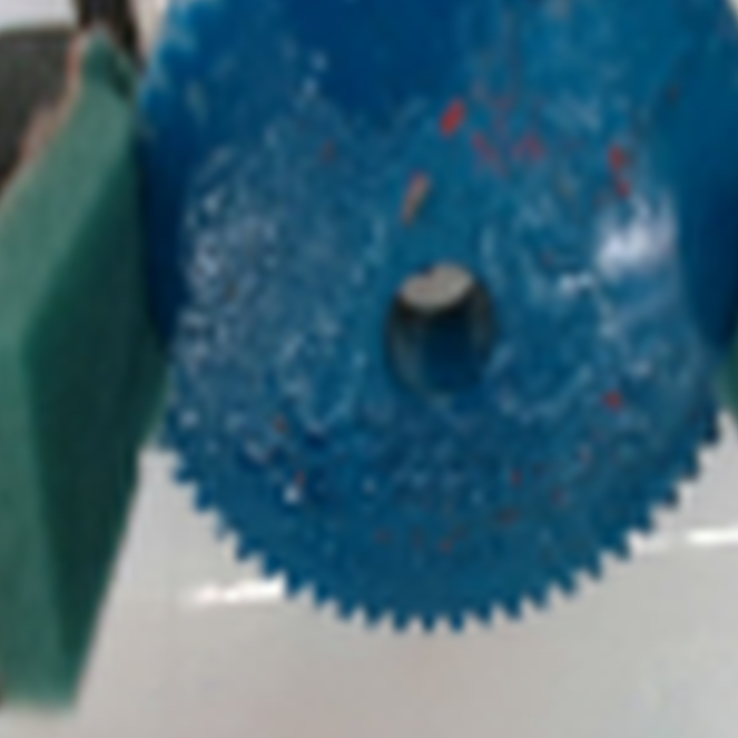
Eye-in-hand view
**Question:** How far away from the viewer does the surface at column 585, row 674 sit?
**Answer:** roughly 42.8 cm

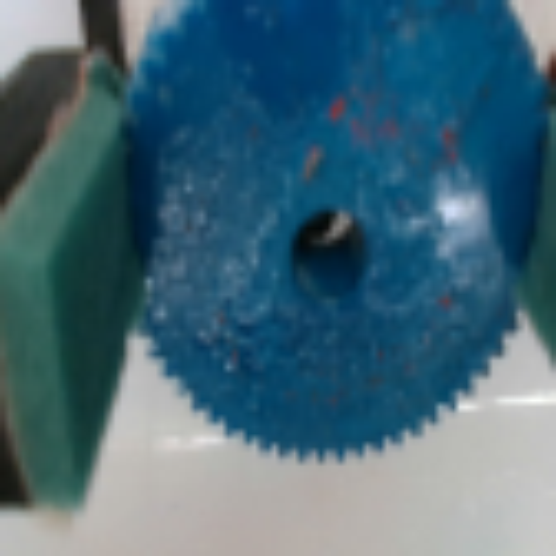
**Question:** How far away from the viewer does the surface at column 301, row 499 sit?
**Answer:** roughly 41.8 cm

